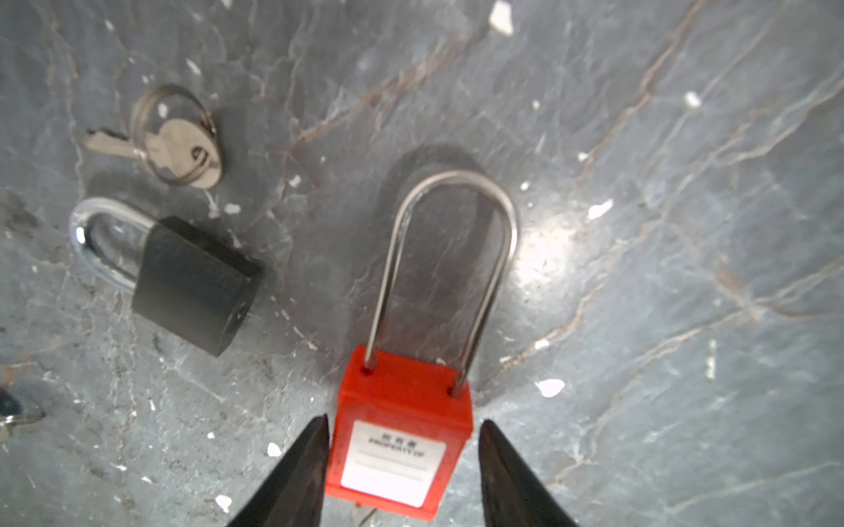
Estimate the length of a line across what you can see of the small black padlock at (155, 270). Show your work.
Real size ≈ 3.1 cm
Edge pixels: (133, 310), (183, 220)
Size in pixels = √((183 − 133)² + (310 − 220)²) = 103 px
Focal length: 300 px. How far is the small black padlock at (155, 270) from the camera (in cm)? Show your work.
Depth = focal length × real size ÷ size in pixels = 300 × 3.1 ÷ 103 = 9.0 cm
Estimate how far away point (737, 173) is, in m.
0.07
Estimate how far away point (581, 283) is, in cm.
8.3
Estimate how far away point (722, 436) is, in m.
0.10
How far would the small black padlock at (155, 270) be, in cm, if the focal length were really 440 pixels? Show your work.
Depth = focal length × real size ÷ size in pixels = 440 × 3.1 ÷ 103 = 13.2 cm
